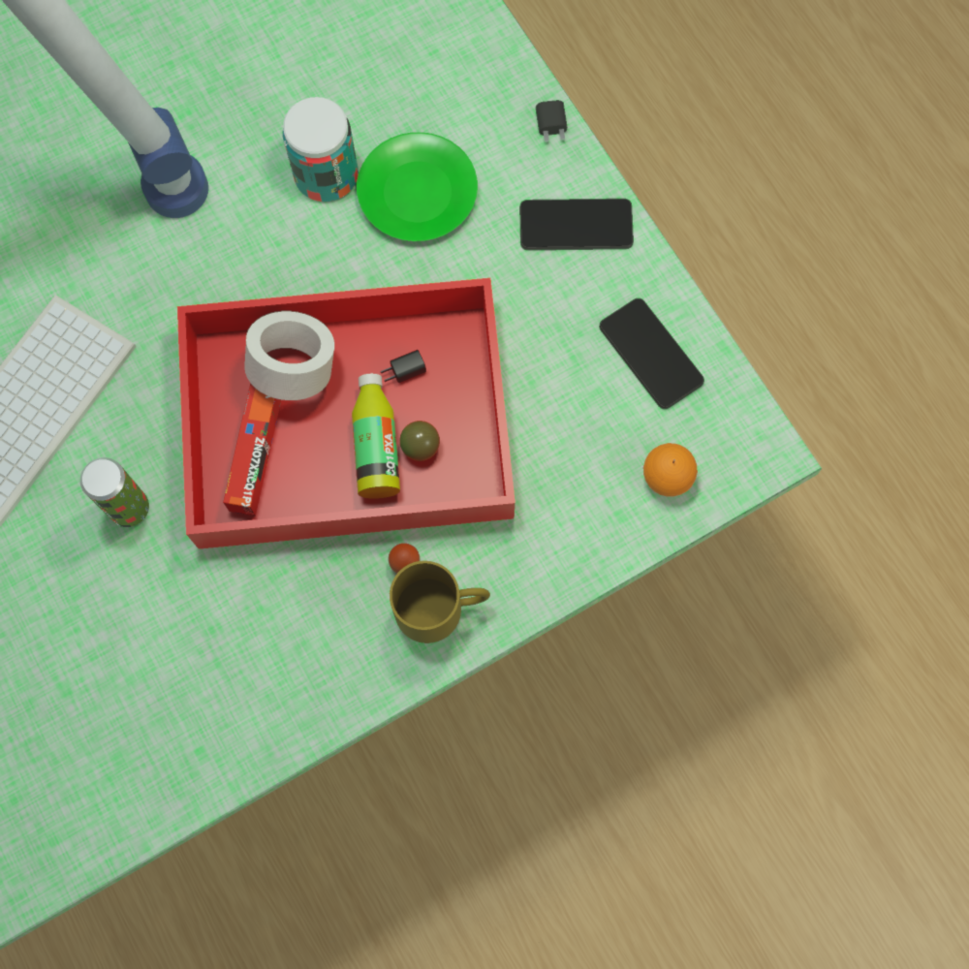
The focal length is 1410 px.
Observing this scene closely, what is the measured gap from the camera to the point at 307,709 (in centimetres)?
172.0

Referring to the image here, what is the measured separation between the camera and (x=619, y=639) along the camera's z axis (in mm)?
2412

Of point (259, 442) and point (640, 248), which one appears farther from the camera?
point (640, 248)

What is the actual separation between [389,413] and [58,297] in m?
0.475

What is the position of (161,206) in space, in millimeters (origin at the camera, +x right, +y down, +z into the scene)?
(-430, -369, 1877)

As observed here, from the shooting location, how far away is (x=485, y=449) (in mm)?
1810

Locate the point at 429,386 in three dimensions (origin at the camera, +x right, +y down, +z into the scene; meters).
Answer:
(-0.071, -0.128, 1.834)

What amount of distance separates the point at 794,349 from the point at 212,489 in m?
1.214

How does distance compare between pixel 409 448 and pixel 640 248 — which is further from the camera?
pixel 640 248

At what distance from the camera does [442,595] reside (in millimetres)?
1755

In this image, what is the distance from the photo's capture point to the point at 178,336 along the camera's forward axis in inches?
69.99

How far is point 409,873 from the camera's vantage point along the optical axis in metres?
2.305

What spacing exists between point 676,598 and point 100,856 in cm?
112.1

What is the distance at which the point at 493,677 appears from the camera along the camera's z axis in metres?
2.395

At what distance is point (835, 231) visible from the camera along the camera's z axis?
8.619 ft

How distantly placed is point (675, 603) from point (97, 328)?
1099mm

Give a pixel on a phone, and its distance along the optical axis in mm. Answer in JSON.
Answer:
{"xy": [651, 353], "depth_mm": 1840}

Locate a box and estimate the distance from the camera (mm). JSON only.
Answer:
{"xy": [251, 453], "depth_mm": 1764}
